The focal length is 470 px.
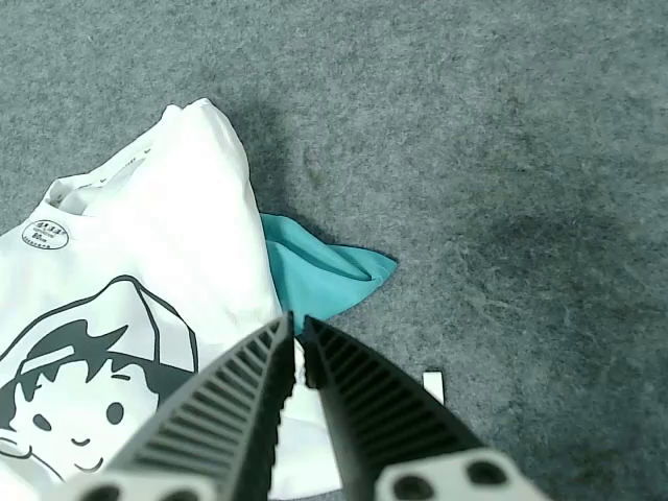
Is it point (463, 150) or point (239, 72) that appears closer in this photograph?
point (463, 150)

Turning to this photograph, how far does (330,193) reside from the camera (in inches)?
12.29

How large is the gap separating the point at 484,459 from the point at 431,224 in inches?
8.86

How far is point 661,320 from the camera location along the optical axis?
0.825 ft

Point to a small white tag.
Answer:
[432,386]

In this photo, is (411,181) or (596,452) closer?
(596,452)

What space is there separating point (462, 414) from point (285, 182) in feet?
0.602

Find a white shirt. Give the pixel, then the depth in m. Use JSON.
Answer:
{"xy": [137, 261], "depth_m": 0.283}

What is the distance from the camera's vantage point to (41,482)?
0.795 feet

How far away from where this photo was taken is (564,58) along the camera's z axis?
0.293 metres

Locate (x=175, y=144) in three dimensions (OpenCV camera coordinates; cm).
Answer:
(-9.2, -6.3, 28.0)

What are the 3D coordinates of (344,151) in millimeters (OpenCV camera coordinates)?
(9, -67, 316)

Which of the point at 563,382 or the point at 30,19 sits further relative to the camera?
the point at 30,19

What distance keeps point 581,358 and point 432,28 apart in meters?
0.227

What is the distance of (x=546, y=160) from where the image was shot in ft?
0.928

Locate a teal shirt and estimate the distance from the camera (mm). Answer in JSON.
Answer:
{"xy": [324, 277], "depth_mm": 288}

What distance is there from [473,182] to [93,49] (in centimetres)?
32.5

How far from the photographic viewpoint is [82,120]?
1.236 feet

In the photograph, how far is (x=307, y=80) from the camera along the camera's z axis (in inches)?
13.14

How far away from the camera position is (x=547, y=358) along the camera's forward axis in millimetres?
261
